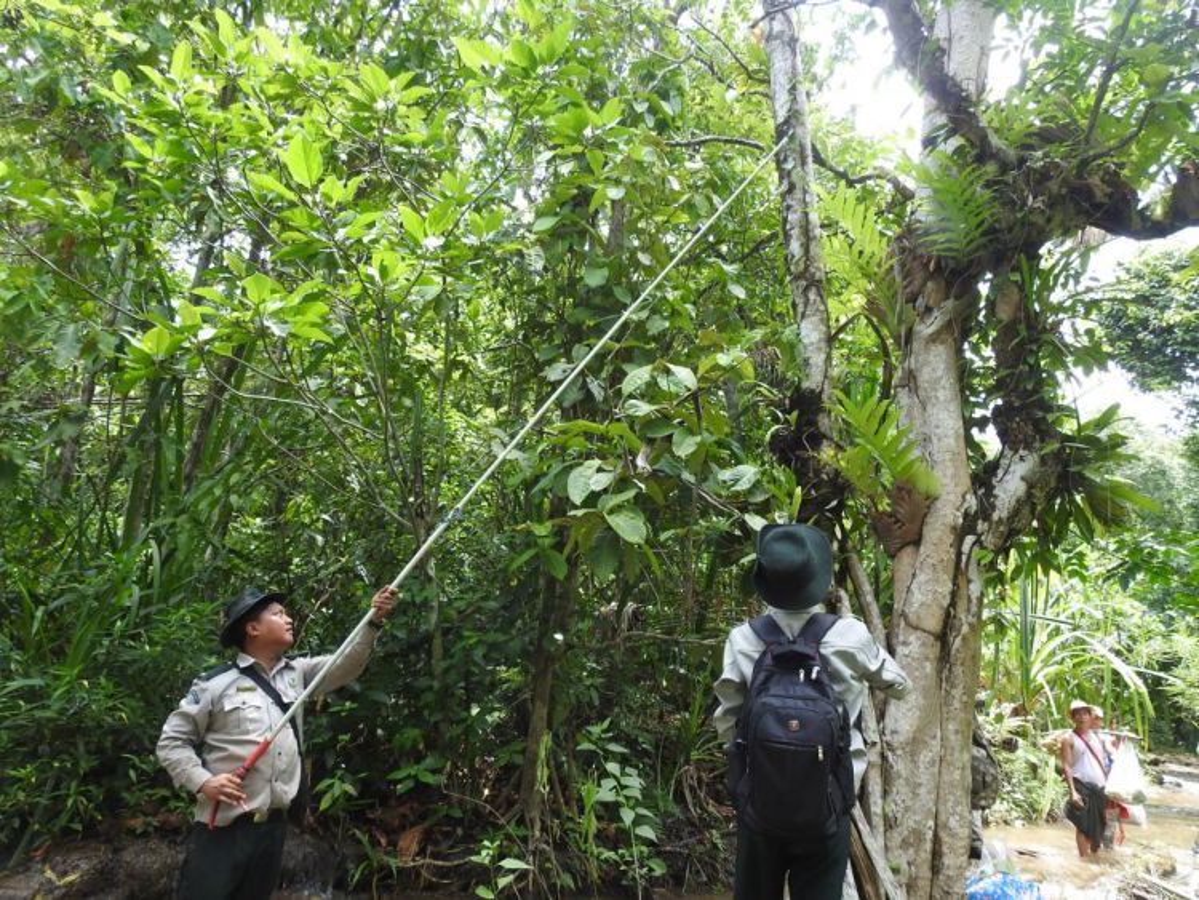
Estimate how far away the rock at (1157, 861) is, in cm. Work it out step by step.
Endpoints: (1130, 859), (1176, 870)
True size ≈ 34.1 cm
Apparent size = √((1176 - 1130)² + (870 - 859)²) = 47 px
Focal length ≈ 760 px
Distance from the camera = focal length × true size / apparent size = 760 × 34.1 / 47 = 551.4 cm
